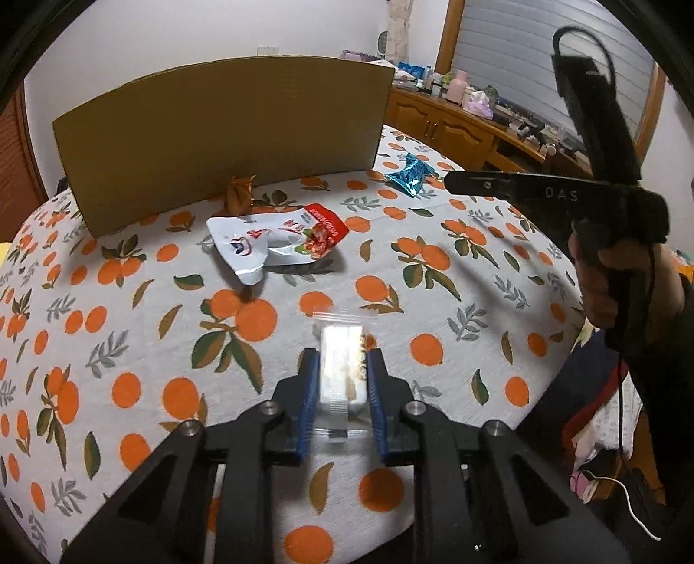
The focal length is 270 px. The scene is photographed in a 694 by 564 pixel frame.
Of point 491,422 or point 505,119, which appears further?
point 505,119

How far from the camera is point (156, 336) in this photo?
122 mm

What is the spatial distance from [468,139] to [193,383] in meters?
1.470

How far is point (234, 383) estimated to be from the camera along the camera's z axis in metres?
0.116

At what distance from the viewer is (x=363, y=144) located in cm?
24.9

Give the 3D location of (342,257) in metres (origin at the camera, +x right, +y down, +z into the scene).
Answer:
(-0.002, -0.021, 0.182)

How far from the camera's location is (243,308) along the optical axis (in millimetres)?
144

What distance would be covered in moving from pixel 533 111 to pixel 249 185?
1774 millimetres

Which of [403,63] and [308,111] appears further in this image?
[403,63]

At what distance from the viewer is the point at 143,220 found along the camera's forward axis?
0.183 m

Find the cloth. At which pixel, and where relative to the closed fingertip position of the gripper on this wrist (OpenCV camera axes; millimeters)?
(434, 304), offset (59, -24, 36)

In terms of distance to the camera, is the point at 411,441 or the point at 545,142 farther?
the point at 545,142

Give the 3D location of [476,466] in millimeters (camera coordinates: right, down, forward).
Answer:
(41, 56, 62)

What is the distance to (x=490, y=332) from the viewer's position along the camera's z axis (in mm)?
158

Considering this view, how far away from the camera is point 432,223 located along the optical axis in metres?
0.228

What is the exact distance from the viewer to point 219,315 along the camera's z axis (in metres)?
0.139

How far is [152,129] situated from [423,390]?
0.251 metres

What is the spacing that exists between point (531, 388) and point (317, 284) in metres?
0.155
